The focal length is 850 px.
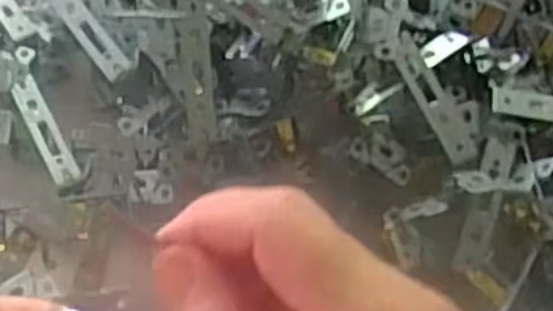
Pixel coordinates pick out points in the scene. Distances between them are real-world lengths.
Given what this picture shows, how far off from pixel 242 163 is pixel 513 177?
12.7cm

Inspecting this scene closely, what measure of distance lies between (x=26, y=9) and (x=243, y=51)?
133 millimetres

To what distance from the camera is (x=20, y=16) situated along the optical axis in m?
0.450

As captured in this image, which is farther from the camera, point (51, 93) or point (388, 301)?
point (51, 93)

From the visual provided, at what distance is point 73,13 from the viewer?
42.1 centimetres

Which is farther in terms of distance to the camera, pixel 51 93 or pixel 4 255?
pixel 51 93

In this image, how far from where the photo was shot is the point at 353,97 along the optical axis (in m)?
0.426

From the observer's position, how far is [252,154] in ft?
1.341

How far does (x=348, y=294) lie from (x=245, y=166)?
183 mm

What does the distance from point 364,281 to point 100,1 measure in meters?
0.262

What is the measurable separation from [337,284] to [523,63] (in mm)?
249

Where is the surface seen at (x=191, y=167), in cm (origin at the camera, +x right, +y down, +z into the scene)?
(-4.1, 0.6, 40.9)

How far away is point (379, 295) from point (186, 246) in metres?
0.060

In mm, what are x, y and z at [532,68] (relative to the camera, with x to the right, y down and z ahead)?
(132, -45, 459)

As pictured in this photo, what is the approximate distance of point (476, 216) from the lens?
409mm

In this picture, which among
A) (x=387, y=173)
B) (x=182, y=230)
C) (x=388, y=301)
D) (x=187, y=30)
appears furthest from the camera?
(x=387, y=173)

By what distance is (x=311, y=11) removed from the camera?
1.320 feet

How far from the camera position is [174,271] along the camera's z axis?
0.257 meters

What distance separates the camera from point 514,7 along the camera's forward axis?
45.1cm

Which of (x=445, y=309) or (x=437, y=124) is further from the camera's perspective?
(x=437, y=124)

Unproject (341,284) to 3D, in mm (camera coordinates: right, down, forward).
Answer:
(17, 35, 234)

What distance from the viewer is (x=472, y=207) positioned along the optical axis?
412 millimetres

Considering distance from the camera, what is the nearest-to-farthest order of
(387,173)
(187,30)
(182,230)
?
1. (182,230)
2. (187,30)
3. (387,173)
